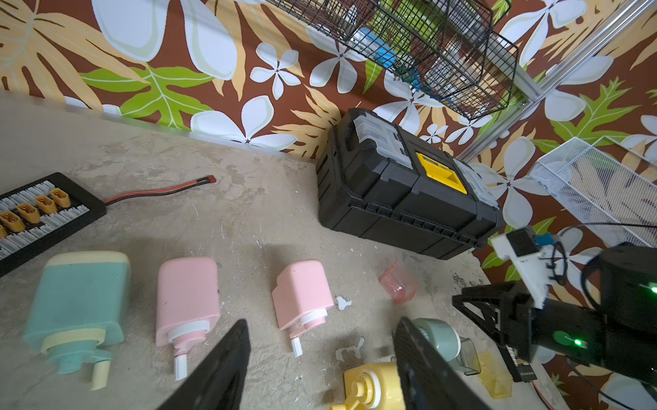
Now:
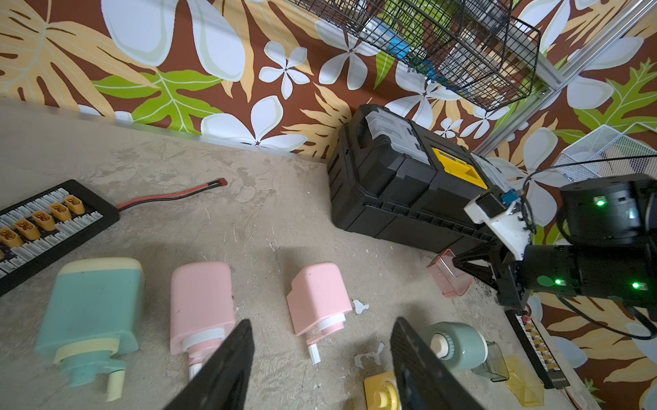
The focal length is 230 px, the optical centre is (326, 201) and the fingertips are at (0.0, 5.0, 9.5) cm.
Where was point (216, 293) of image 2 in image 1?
[202, 287]
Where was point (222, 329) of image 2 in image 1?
[207, 321]
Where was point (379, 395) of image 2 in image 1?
[356, 385]
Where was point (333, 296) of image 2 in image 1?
[316, 292]
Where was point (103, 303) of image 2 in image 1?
[90, 295]
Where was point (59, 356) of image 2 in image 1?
[46, 345]
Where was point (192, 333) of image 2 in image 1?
[178, 325]
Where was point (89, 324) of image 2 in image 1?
[77, 315]
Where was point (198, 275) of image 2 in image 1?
[185, 269]
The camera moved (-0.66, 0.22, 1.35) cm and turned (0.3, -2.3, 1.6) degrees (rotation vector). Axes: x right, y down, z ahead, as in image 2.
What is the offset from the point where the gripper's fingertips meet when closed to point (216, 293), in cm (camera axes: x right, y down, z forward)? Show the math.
Same point in image 1: (202, 287)
Lens distortion: small
Corrected for the turn = (202, 287) rotated by (-0.3, 2.3, -1.6) degrees = (216, 290)
Disparity in y = 290 - 293 = -3 px, too small to triangulate
Depth ~ 22.4 cm
Right of the camera ~ -10.7 cm
Down from the camera ~ 8.4 cm
Offset = (right, down, depth) - fingertips = (-10.7, 8.4, 22.4) - (0.0, 5.0, 9.5) = (-10.7, 3.4, 12.9) cm
Between the fingers? no
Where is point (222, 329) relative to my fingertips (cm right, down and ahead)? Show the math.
Same point in image 1: (207, 321)
Lens distortion: small
Corrected for the turn = (207, 321) rotated by (-0.3, 2.3, -1.6) degrees = (221, 323)
Disparity in y = 323 - 329 = -6 px, too small to triangulate
Depth ~ 21.6 cm
Right of the camera ~ -9.8 cm
Down from the camera ~ 11.3 cm
Offset = (right, down, depth) - fingertips = (-9.8, 11.3, 21.6) - (0.0, 5.0, 9.5) = (-9.8, 6.3, 12.1) cm
Between the fingers? no
